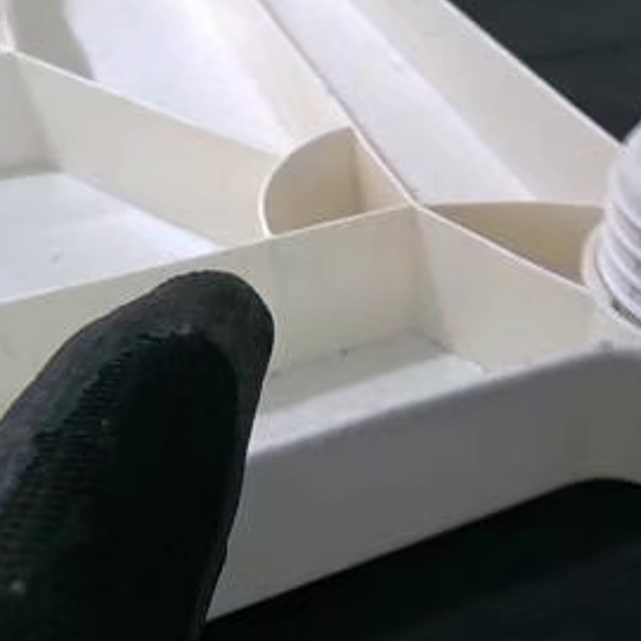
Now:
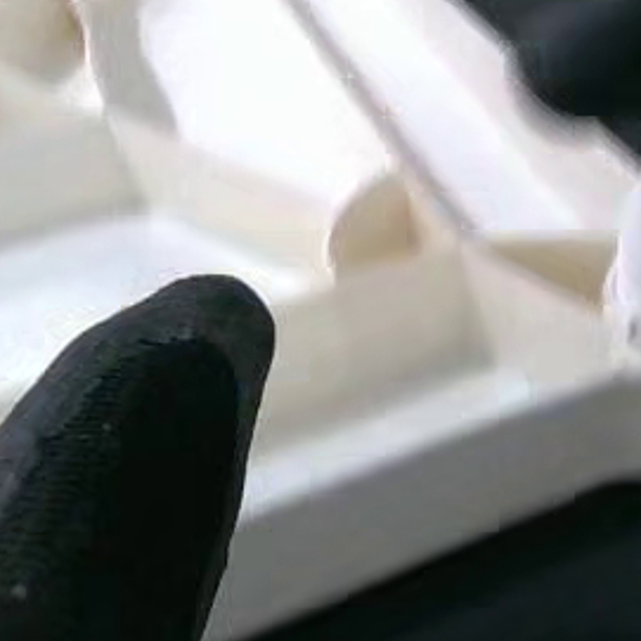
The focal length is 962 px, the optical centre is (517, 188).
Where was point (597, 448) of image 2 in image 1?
[566, 440]
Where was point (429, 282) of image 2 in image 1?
[384, 240]
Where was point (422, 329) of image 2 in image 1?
[370, 295]
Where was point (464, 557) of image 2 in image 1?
[398, 561]
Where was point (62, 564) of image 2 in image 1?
on the gripper
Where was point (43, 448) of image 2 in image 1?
on the gripper
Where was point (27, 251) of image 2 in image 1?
out of view
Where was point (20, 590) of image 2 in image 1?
on the gripper
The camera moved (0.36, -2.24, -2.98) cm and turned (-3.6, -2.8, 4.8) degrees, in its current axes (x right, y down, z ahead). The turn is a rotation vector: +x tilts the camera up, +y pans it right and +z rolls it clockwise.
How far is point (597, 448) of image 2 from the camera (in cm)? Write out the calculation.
Match in image 1: (566, 440)
Lens distortion: small
Without the rotation = (566, 440) rotated by (3.6, 2.8, -4.8) degrees = (630, 370)
Disparity in y = 370 - 448 = -78 px
Pixels from centre = 370 - 188 = 182 px
Depth = (focal length * move down - pixels from centre * move ahead) / disparity = (962 * (-2.24) - 182 * (-2.98)) / (-78) = (-2154.88 - (-542.36)) / (-78) = -1612.52 / (-78) = 20.7 cm
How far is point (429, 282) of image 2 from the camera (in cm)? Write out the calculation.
Match in image 1: (384, 240)
Lens distortion: small
Without the rotation = (384, 240) rotated by (3.6, 2.8, -4.8) degrees = (434, 188)
Disparity in y = 188 - 282 = -94 px
Pixels from centre = 188 - 188 = 0 px
Depth = (focal length * move down - pixels from centre * move ahead) / disparity = (962 * (-2.24) - 0 * (-2.98)) / (-94) = (-2154.88 - 0) / (-94) = -2154.88 / (-94) = 22.9 cm
